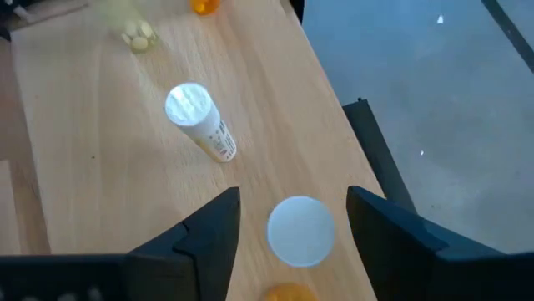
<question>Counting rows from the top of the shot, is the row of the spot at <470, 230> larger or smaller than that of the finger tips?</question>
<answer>Larger.</answer>
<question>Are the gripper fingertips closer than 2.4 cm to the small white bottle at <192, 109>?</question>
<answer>Nope.</answer>
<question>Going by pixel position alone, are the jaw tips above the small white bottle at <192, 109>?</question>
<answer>Nope.</answer>
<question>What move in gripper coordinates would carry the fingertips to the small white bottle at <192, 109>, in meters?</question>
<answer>Left 0.042 m / up 0.034 m / forward 0.009 m.</answer>
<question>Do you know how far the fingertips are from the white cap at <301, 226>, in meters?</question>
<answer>Around 0.012 m.</answer>
